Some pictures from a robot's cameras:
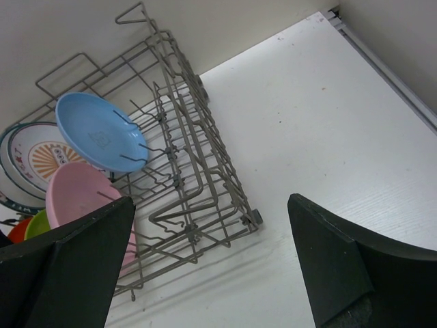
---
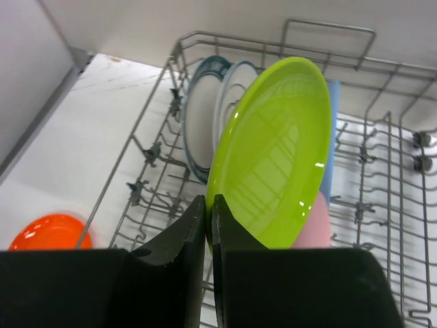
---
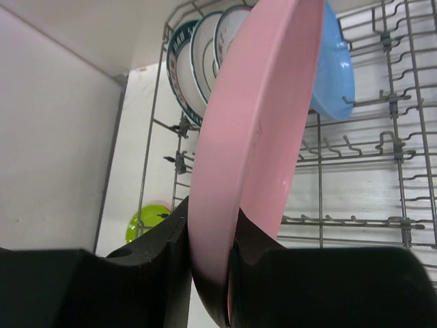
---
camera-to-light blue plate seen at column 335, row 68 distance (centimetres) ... 42.3
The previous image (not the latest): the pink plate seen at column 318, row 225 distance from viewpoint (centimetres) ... 25.9
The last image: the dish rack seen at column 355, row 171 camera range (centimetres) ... 43.2
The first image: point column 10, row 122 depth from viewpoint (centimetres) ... 64.3
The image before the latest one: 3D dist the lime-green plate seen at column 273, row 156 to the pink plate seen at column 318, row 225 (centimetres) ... 10.4
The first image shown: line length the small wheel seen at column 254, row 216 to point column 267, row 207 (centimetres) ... 3.7
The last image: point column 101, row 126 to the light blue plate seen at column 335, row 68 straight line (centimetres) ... 68.5
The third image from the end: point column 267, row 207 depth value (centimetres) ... 47.6
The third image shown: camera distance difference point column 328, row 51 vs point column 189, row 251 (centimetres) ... 32.3
